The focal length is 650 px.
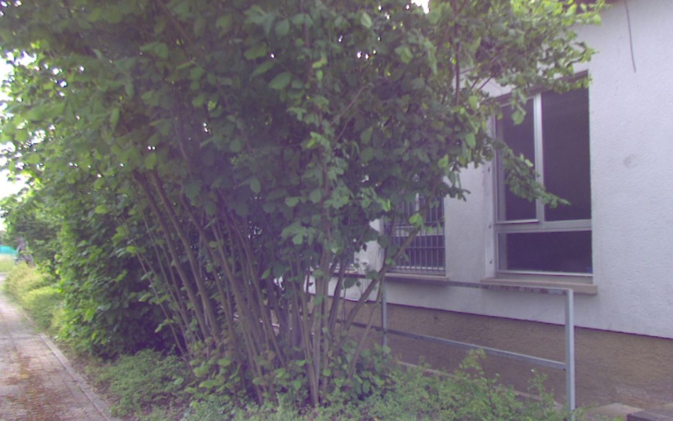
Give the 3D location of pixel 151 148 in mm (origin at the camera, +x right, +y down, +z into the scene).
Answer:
(-1129, -369, 4014)

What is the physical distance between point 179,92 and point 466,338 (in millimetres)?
5757

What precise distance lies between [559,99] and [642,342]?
12.3 feet

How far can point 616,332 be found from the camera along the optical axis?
659cm

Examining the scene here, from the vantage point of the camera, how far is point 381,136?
4.40 metres

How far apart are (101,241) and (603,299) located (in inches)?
225

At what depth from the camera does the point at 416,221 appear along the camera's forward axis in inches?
175

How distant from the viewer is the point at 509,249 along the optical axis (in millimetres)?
8437

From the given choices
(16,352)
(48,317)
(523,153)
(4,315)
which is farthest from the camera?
(4,315)

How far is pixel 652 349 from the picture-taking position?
6.21m

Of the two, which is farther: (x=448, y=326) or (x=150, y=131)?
(x=448, y=326)

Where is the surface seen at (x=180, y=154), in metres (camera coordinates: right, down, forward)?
(-1.01, -0.36, 4.27)

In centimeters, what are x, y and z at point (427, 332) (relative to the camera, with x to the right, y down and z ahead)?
(132, 173, 937)

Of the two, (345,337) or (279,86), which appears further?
(345,337)

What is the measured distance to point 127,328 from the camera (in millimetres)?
7362

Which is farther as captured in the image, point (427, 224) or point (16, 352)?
point (16, 352)

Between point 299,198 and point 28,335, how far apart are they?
9.94 m

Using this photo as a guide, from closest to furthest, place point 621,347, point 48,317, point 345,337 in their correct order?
point 621,347
point 345,337
point 48,317

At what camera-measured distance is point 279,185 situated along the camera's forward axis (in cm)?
431

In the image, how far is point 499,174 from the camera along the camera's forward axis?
833cm

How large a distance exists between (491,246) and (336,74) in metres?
5.06

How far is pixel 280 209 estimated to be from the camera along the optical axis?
186 inches

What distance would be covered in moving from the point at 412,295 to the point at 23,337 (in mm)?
7131
